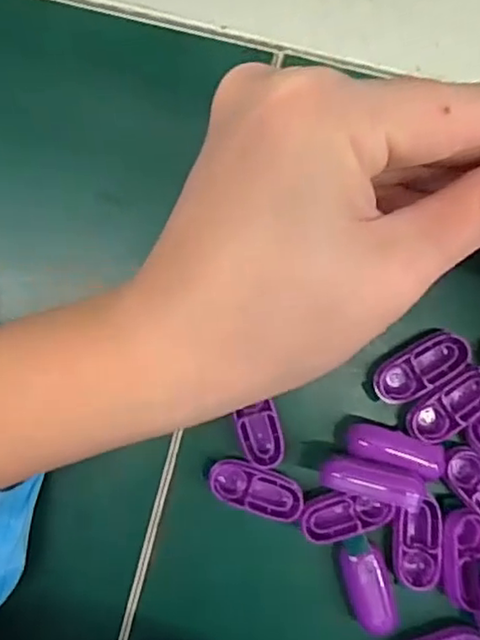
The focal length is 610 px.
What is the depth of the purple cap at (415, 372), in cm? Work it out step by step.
Opposite edges: (375, 395), (463, 339)
Actual size ≈ 3.7 cm
Size in pixels = √((463 - 375)² + (395 - 339)²) = 104 px
Distance = focal length · actual size / size in pixels = 610 · 3.7 / 104 = 21.7 cm
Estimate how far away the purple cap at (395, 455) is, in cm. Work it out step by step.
Opposite edges: (345, 433), (445, 466)
Actual size ≈ 3.7 cm
Size in pixels = √((445 - 345)² + (466 - 433)²) = 105 px
Distance = focal length · actual size / size in pixels = 610 · 3.7 / 105 = 21.5 cm
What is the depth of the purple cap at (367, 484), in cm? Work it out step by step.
Opposite edges: (321, 468), (427, 495)
Actual size ≈ 3.7 cm
Size in pixels = √((427 - 321)² + (495 - 468)²) = 109 px
Distance = focal length · actual size / size in pixels = 610 · 3.7 / 109 = 20.7 cm
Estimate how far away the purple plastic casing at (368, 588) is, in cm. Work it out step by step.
Opposite edges: (352, 540), (380, 637)
Actual size ≈ 3.6 cm
Size in pixels = √((380 - 352)² + (637 - 540)²) = 101 px
Distance = focal length · actual size / size in pixels = 610 · 3.6 / 101 = 21.7 cm
